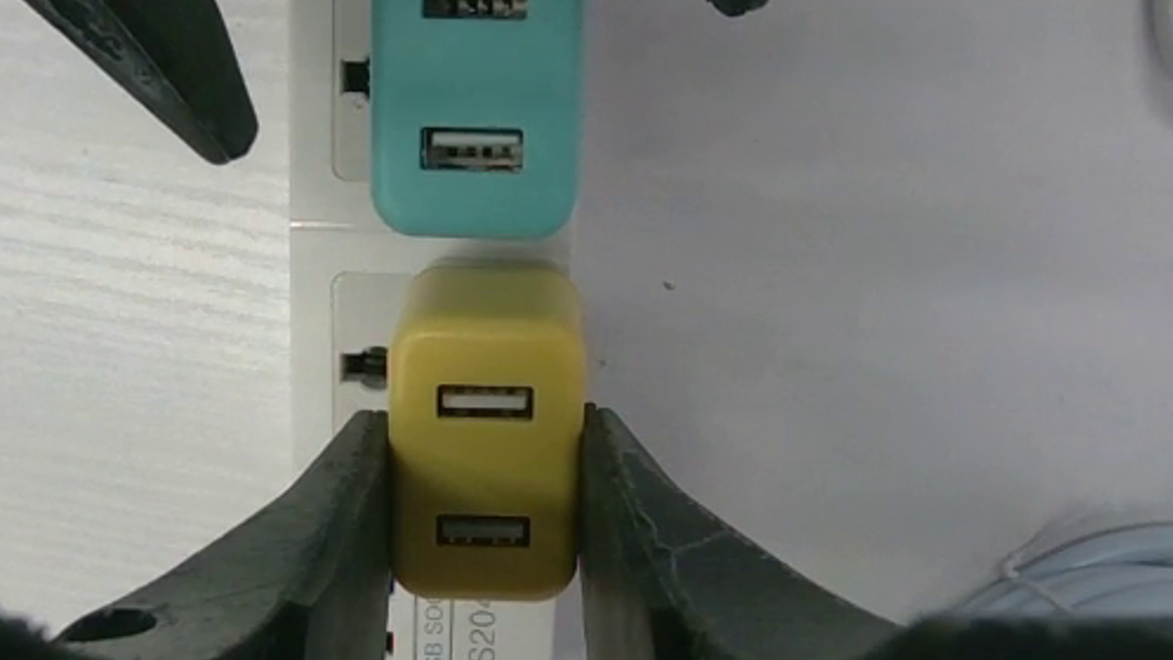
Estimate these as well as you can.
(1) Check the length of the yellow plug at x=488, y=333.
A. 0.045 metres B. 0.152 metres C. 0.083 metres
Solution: A. 0.045 metres
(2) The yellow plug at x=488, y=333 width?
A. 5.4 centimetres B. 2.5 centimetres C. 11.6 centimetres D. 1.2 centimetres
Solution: B. 2.5 centimetres
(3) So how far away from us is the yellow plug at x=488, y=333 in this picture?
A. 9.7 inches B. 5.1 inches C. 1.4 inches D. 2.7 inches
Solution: B. 5.1 inches
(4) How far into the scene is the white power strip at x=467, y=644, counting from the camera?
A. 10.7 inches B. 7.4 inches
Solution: B. 7.4 inches
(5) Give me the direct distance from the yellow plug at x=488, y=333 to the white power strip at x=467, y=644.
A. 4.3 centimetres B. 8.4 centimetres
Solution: B. 8.4 centimetres
